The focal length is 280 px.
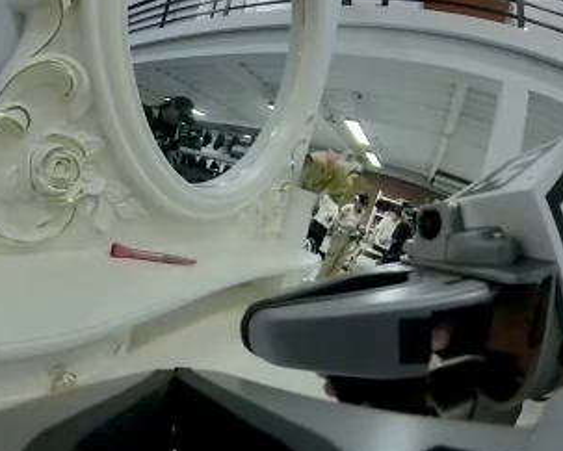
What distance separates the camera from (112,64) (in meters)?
0.218

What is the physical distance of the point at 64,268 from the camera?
8.58 inches

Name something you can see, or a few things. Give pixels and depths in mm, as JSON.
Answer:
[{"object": "knobs", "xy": [62, 377], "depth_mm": 157}]

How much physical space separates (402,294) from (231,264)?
1.132 feet

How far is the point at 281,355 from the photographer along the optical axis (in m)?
0.098

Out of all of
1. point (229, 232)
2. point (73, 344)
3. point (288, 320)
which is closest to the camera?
point (288, 320)

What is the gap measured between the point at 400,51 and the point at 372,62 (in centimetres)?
33.3

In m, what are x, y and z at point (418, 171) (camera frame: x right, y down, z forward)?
(2.278, -0.863, 4.777)

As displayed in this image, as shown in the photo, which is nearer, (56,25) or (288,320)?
(288,320)

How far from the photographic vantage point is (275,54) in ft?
9.974

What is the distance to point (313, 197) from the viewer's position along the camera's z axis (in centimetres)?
80.2

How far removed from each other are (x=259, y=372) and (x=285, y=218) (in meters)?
0.456

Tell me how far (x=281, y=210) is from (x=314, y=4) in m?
0.485

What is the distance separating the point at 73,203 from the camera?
0.232 meters

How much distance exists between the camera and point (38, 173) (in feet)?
0.597

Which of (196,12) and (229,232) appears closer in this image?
(229,232)

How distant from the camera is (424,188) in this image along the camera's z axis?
15.834 feet

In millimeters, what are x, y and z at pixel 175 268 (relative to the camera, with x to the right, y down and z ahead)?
(-129, 54, 330)
